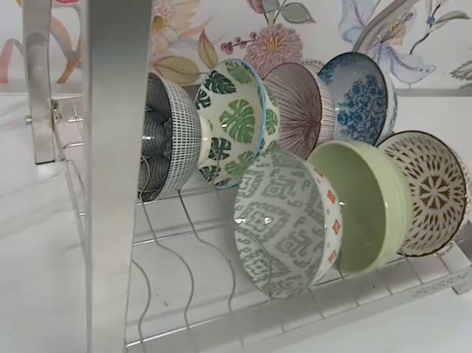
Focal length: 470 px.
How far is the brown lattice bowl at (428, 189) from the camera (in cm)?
41.6
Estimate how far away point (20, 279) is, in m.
0.419
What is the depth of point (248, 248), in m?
0.447
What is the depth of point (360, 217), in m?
0.407
